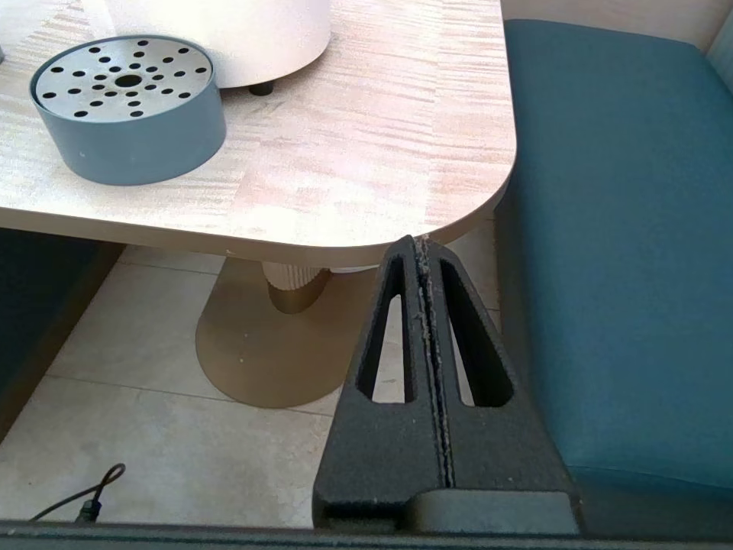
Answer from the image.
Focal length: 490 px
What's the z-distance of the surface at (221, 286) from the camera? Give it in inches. 46.2 inches
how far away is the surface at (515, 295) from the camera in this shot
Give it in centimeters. 76.9 centimeters
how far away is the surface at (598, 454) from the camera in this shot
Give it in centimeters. 52.5 centimeters
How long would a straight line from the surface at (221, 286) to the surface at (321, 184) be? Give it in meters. 0.883 meters
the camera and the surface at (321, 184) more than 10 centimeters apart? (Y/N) Y
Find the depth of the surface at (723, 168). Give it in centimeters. 82.7 centimeters
